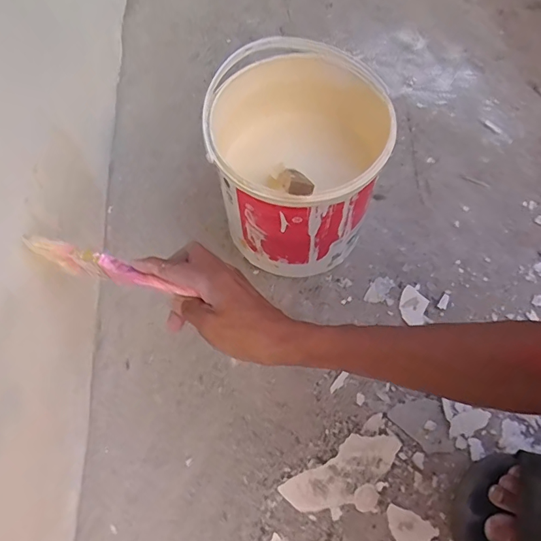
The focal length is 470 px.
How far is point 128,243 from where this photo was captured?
608 mm

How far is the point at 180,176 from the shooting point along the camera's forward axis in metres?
0.653

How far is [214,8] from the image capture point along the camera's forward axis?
0.800 metres

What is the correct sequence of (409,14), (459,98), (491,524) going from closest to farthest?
(491,524), (459,98), (409,14)

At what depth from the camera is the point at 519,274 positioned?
1.894 ft

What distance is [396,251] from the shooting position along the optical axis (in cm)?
59.2

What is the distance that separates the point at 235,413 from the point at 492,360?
0.937ft

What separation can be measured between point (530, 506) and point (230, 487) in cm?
28.8

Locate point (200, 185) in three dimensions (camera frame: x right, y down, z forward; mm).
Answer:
(-97, -117, 643)

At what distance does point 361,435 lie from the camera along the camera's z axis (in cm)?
50.9

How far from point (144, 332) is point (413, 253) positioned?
34.8 centimetres

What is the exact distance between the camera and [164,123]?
2.285ft

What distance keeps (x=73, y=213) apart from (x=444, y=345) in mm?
391

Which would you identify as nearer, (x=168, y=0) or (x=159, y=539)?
(x=159, y=539)

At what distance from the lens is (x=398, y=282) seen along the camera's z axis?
0.575 m

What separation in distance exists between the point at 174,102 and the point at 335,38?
11.37 inches

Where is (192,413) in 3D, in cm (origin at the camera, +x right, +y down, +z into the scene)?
(-8.8, 16.1, 52.3)

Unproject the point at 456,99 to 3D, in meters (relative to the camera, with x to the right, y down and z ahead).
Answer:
(0.275, -0.253, 0.689)

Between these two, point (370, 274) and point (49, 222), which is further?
point (370, 274)

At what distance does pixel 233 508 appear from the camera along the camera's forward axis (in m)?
0.482

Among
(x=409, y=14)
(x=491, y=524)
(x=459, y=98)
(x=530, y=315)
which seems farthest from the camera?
(x=409, y=14)

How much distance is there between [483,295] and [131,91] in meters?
0.579

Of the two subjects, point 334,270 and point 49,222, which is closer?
point 49,222
